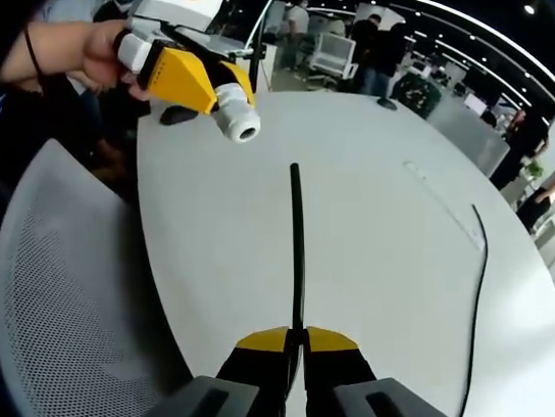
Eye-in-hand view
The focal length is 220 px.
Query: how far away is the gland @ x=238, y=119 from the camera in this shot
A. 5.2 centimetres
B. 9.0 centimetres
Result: B. 9.0 centimetres
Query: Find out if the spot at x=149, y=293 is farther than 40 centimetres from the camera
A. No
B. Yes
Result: A. No
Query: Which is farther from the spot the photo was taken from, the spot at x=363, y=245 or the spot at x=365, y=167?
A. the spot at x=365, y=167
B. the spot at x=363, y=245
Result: A. the spot at x=365, y=167
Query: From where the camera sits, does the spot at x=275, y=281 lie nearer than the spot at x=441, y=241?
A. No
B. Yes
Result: B. Yes
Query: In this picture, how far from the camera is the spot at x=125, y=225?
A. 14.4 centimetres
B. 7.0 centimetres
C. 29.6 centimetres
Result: C. 29.6 centimetres
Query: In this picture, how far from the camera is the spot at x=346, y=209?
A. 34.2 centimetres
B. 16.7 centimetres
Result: A. 34.2 centimetres
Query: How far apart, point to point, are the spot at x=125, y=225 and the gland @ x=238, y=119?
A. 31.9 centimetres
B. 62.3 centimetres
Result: A. 31.9 centimetres
